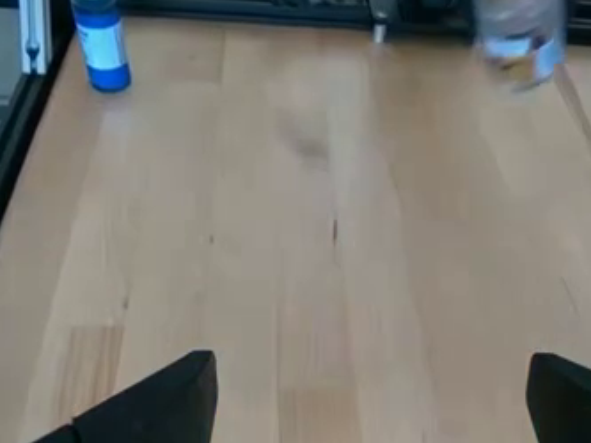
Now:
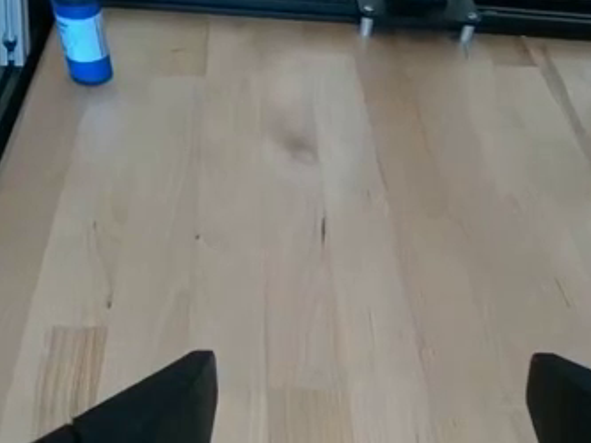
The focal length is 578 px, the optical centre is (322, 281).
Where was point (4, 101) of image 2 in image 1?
[26, 108]
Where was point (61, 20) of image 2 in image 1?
[82, 29]
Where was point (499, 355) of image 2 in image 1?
[506, 357]
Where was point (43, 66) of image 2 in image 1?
[64, 73]
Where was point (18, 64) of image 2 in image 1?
[40, 71]
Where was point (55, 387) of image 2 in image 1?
[74, 384]
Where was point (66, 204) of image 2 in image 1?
[85, 207]
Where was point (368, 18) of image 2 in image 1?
[381, 25]
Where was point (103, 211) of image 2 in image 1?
[121, 214]
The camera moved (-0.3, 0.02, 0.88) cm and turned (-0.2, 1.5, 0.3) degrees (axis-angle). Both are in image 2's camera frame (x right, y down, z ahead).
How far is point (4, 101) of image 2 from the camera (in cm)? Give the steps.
In image 1: (26, 108)
Lens distortion: small
Corrected for the turn = (26, 108) rotated by (0.2, -1.5, -0.3) degrees = (5, 105)
Shift in y = 105 - 101 = 4 px, too small to triangulate
Estimated depth ~ 45.5 cm
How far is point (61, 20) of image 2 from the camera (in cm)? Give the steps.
In image 1: (82, 29)
Lens distortion: small
Corrected for the turn = (82, 29) rotated by (0.2, -1.5, -0.3) degrees = (62, 25)
Shift in y = 25 - 20 = 5 px, too small to triangulate
Estimated depth ~ 43.8 cm
